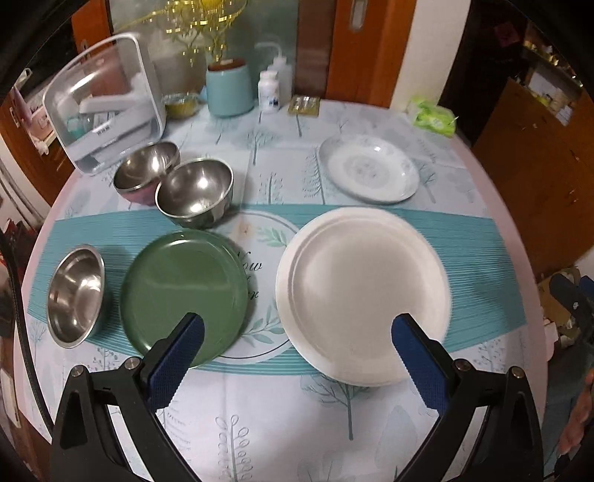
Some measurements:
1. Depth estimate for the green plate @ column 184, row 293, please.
24.8cm
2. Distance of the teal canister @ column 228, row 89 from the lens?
38.6cm
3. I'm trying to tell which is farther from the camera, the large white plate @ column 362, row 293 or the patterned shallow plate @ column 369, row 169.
the patterned shallow plate
